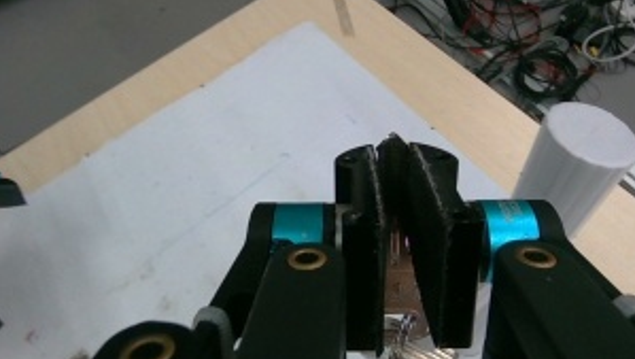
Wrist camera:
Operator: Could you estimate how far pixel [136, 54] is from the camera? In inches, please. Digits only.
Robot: 58.4
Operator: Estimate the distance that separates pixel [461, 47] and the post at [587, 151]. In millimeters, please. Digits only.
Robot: 1302
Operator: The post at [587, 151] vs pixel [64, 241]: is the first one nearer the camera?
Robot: Yes
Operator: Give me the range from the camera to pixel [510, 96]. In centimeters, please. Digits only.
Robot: 117.5
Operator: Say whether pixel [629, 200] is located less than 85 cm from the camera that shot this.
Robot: Yes
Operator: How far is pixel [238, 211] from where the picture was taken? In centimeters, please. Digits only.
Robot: 40.0
